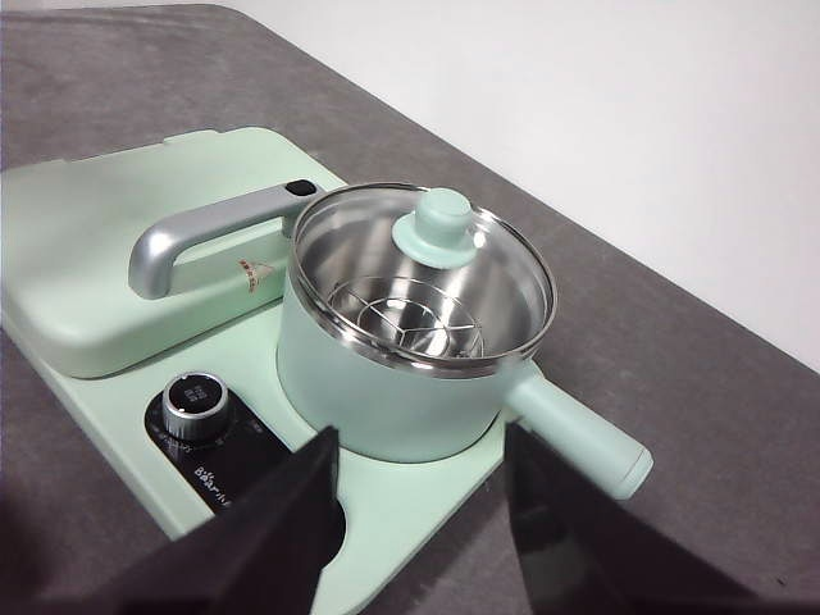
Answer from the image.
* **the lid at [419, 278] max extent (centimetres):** 15.4
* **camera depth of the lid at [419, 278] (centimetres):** 39.0
